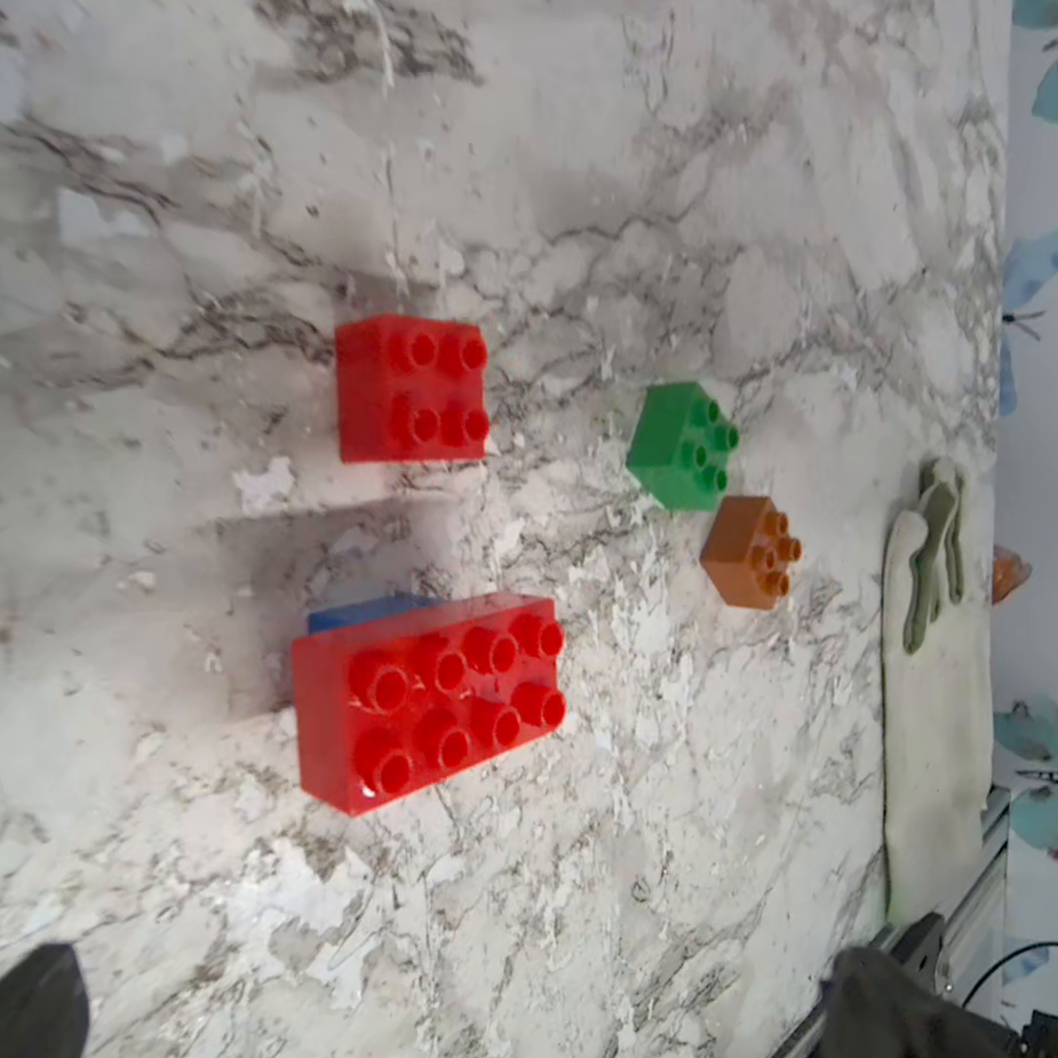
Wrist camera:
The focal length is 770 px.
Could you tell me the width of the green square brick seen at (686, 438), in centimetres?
3.5
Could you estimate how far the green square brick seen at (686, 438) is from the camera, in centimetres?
26.4
